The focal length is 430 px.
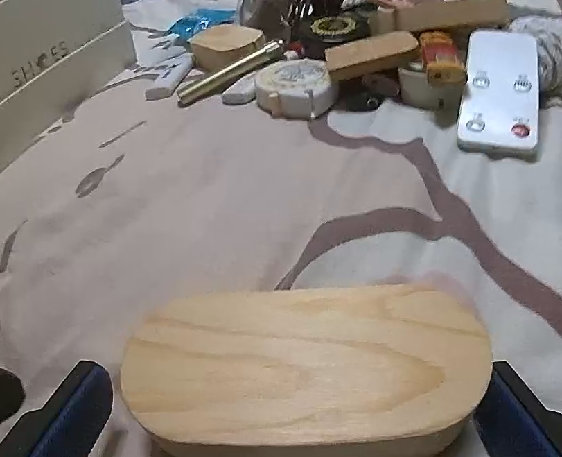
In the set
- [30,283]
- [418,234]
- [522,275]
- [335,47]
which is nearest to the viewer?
[522,275]

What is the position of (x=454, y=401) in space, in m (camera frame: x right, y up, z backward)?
(0.037, -0.037, -0.081)

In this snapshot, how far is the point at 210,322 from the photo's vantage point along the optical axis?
10.5cm

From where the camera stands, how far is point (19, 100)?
0.912ft

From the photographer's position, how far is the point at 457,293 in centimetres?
12.4

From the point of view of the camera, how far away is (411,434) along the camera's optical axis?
0.078m

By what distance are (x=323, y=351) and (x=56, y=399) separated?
0.065m

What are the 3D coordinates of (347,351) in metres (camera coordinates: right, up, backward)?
(0.015, -0.028, -0.094)

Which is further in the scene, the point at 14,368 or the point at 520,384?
the point at 14,368

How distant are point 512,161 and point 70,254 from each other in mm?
200

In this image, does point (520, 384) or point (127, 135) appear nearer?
point (520, 384)

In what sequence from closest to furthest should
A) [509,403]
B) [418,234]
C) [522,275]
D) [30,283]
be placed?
[509,403]
[522,275]
[418,234]
[30,283]

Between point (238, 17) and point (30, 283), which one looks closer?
point (30, 283)

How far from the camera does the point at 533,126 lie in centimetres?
16.9

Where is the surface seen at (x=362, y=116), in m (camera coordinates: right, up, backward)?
(0.043, 0.060, -0.221)

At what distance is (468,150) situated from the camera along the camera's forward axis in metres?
0.179

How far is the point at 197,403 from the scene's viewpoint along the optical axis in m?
0.089

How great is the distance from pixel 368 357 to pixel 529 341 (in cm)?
5.4

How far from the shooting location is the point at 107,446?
103mm

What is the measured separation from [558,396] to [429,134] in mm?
136

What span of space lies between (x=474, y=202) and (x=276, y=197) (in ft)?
0.261

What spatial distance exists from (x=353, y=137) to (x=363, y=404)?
14.8cm

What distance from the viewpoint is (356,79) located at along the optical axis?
0.771 feet
